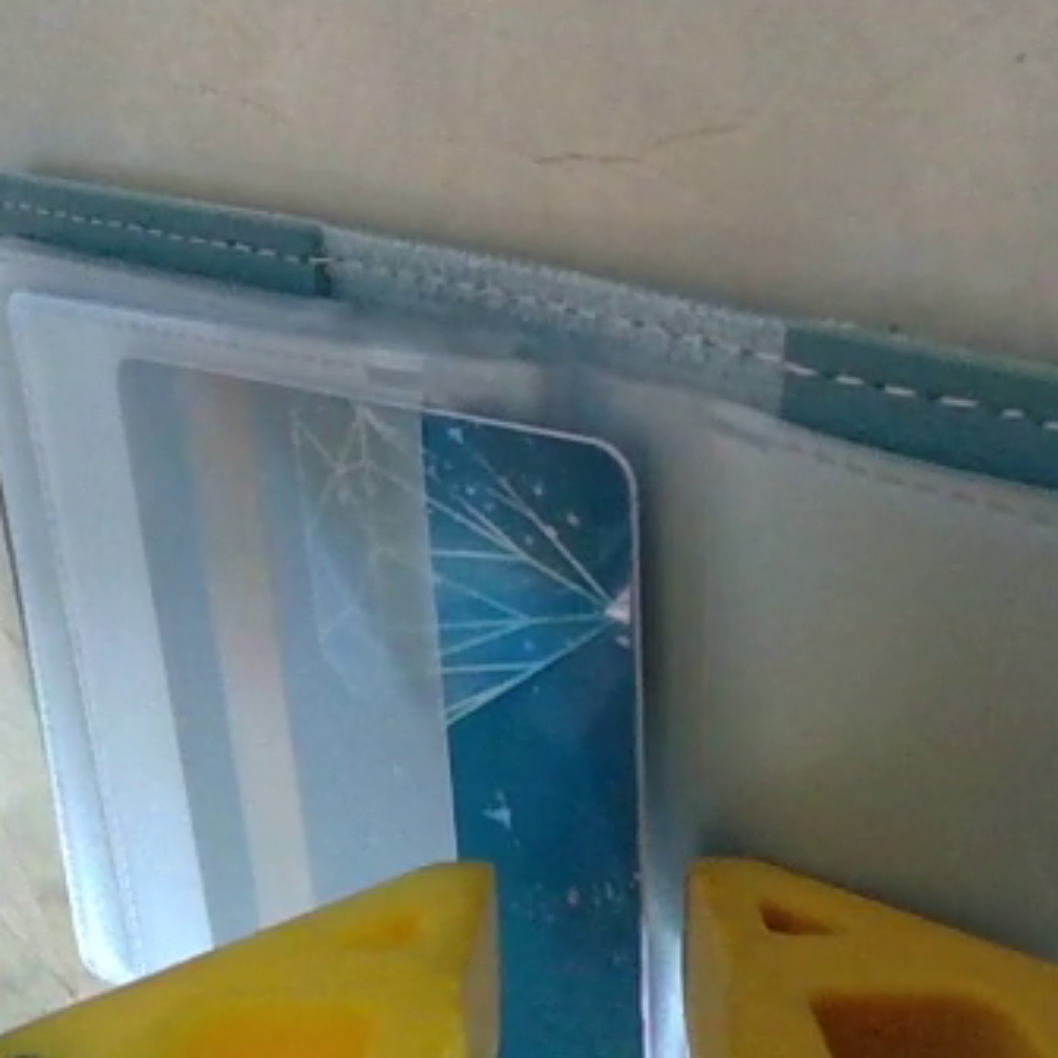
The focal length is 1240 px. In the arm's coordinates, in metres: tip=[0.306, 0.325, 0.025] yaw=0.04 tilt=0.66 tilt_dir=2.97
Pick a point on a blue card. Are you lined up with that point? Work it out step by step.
Blue card: pixel (521, 618)
Spot straight below the gripper: (598, 920)
Error right in the image ≈ -0.007 m
Error up in the image ≈ 0.023 m
Image right, in the arm's axes = (cos(yaw), sin(yaw)) = (cos(0.04), sin(0.04)) = (0.999, 0.040)
Image up, in the arm's axes = (-sin(yaw), cos(yaw)) = (-0.040, 0.999)
Move = error right × image right + error up × image up = -0.007 × (0.999, 0.040) + 0.023 × (-0.040, 0.999) = (-0.008, 0.023) m
Target = tip + move = (0.306, 0.325) + (-0.008, 0.023) = (0.298, 0.348) m
Length of the move = √((-0.008)² + 0.023²) = 0.024 m
Lined up (within 0.02 m)? 0.024 ≥ 0.02, so no
